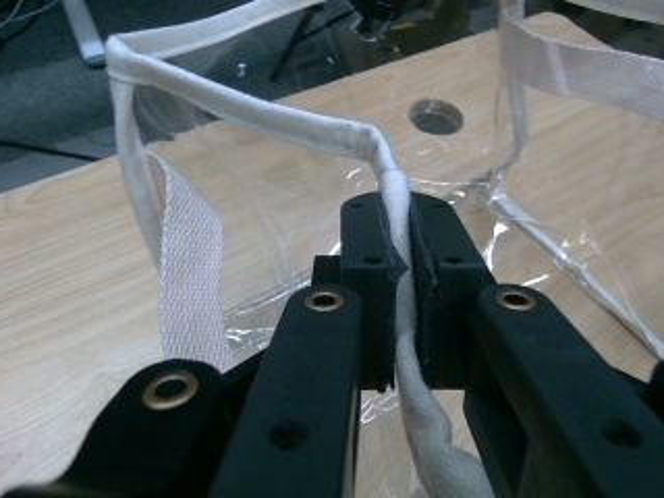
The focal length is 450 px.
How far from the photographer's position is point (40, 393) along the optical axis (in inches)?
10.44

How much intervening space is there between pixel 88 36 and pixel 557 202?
1640mm

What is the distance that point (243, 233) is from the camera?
33.6 centimetres

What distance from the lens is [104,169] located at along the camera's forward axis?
0.361 meters

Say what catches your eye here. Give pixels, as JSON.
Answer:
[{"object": "white webbing strap", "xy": [183, 258]}]

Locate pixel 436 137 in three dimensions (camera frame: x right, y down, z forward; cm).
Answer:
(9.3, -9.8, 39.1)

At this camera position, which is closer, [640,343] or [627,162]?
[640,343]

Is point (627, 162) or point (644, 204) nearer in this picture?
point (644, 204)

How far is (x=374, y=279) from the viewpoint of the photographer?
0.085m

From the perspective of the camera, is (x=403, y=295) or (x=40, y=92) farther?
(x=40, y=92)

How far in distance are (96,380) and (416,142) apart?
0.293 m

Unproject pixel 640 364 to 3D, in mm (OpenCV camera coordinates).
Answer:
(201, 75, 278)

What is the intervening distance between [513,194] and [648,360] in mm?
154

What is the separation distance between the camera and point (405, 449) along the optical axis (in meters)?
0.248

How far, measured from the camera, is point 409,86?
43.0 cm

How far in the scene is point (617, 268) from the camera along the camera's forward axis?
0.320 meters

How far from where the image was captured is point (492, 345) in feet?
0.232

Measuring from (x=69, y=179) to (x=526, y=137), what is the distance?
375 mm
